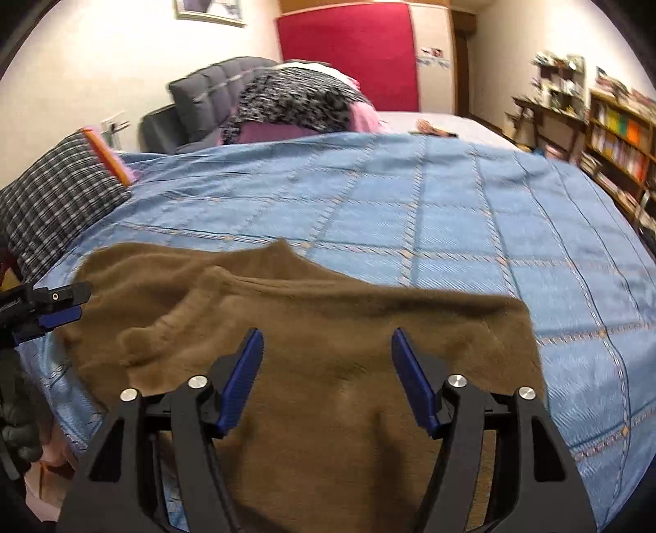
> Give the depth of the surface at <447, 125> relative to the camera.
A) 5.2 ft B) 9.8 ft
A)
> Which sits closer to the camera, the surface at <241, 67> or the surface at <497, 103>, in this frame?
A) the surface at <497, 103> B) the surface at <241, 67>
B)
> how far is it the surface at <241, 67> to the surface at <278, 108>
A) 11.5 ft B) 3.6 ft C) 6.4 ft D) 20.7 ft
B)
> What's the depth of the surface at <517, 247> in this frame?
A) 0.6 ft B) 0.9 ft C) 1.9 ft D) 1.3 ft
B)
